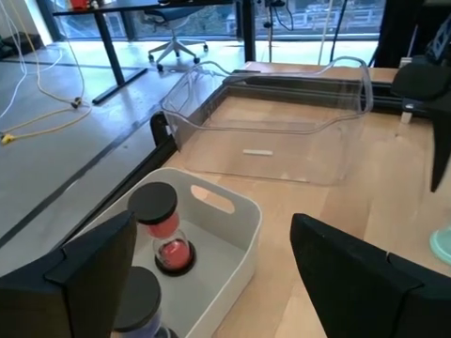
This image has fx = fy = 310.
Input: vertical gripper-frame offset to the white bin at <201, 294>?
A. up by 6.6 inches
B. down by 6.6 inches
Output: B. down by 6.6 inches
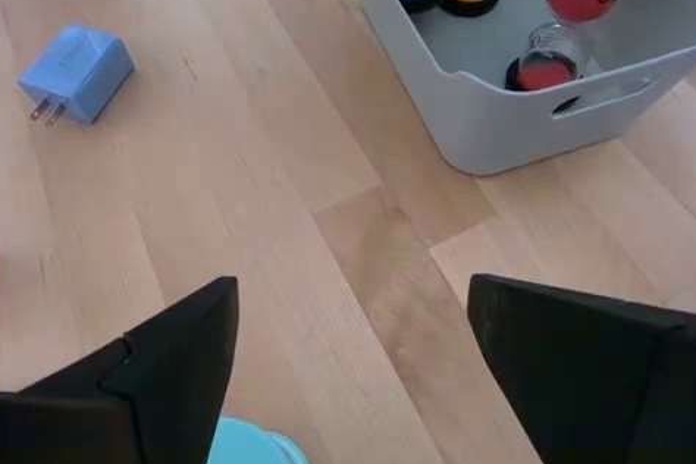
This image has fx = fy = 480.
Input: vertical gripper-frame offset to the pale blue plug-shaped cube at <74, 78>?
A. up by 1.3 inches
B. down by 1.3 inches
Output: A. up by 1.3 inches
